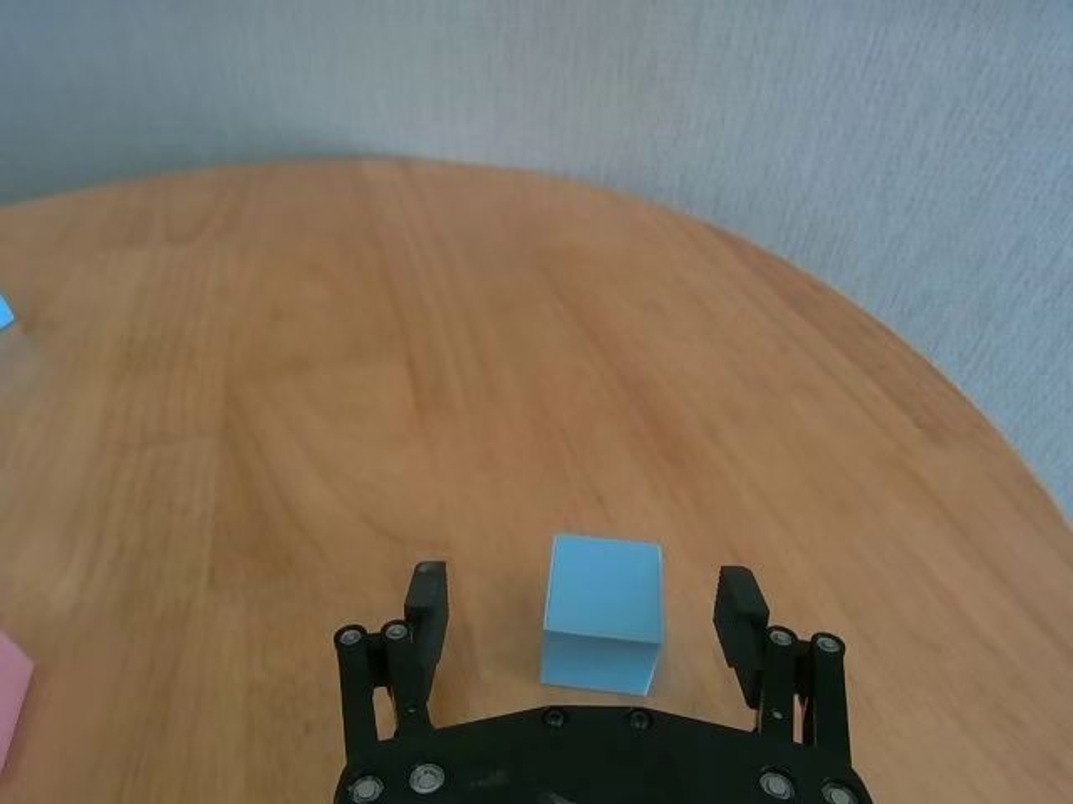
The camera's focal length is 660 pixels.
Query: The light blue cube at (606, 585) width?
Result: Approximately 3.0 cm
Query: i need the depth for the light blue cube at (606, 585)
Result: Approximately 17.4 cm
